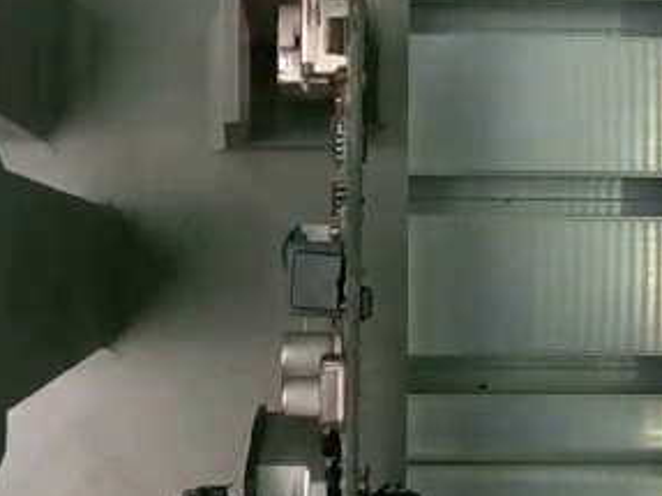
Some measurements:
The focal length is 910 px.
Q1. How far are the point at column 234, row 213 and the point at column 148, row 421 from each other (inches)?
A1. 1.9 in

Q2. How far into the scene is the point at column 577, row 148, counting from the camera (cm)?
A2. 20.6 cm

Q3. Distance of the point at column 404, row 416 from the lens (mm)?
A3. 201 mm

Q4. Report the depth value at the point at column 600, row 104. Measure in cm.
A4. 20.6 cm

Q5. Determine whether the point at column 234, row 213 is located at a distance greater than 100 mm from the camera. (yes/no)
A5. yes

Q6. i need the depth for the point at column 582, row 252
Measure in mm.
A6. 206 mm

